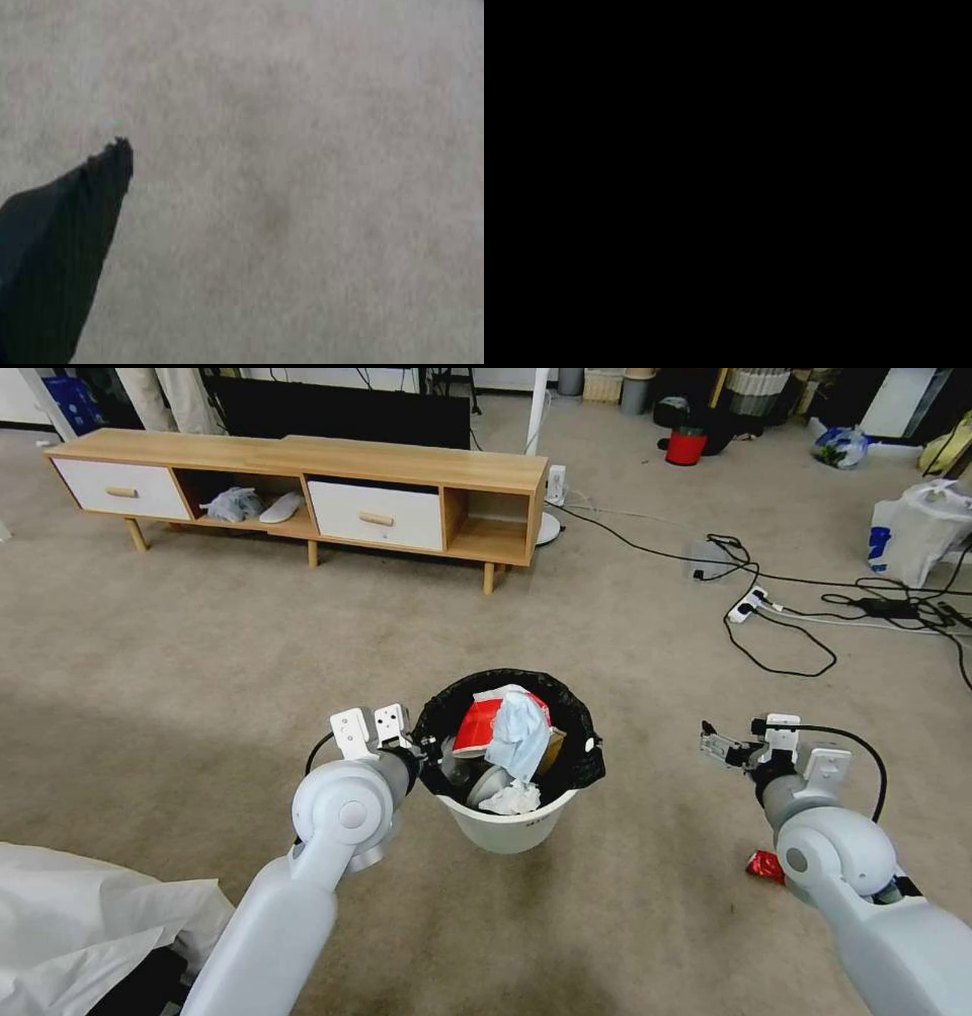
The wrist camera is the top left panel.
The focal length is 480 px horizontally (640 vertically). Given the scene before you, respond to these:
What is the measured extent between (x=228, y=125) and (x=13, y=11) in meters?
0.44

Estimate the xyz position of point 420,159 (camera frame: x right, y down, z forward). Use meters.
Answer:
(0.243, -0.023, 0.627)

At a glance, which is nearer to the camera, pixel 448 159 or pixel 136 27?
pixel 448 159

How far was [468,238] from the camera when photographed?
0.56 metres

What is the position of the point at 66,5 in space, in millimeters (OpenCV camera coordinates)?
(-307, -234, 859)

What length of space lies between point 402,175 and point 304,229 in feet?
0.49

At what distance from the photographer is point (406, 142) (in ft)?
2.12

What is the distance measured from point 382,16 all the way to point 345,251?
38.9 cm

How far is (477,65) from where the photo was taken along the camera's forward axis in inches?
28.63

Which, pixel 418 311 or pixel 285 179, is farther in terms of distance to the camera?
pixel 285 179

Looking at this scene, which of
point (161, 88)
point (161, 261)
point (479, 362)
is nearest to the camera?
point (479, 362)

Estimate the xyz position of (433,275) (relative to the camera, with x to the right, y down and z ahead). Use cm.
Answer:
(22.2, 8.2, 53.6)

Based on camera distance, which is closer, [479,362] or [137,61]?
[479,362]

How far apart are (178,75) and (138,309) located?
30.7 cm

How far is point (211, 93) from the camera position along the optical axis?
2.354 ft

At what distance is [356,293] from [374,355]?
0.06m

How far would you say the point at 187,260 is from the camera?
567 mm

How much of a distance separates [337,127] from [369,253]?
0.545ft

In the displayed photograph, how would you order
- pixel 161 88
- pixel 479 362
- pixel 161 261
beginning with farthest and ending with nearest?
pixel 161 88, pixel 161 261, pixel 479 362

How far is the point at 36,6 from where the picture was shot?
0.86 m

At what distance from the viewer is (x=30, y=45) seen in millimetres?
799

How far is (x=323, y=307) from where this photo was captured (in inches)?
20.58

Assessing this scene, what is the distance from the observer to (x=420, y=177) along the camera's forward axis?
61.3 cm
